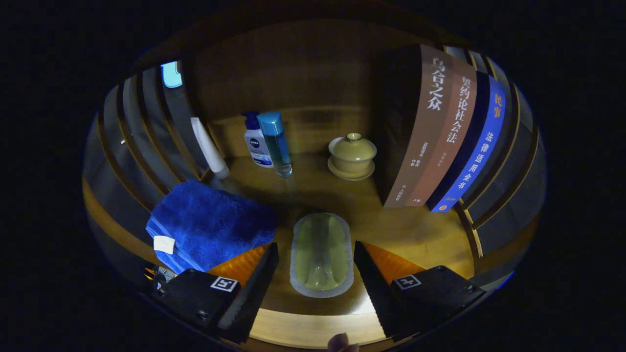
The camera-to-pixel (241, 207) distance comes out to 0.184 m.
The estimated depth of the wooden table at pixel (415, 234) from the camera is 0.193 m.
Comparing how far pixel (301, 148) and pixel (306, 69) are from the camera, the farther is pixel (301, 148).
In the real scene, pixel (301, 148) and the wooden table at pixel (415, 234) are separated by 0.295 m, point to point.
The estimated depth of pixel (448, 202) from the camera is 0.190 m.
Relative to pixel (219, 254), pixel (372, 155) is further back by 0.109 m.
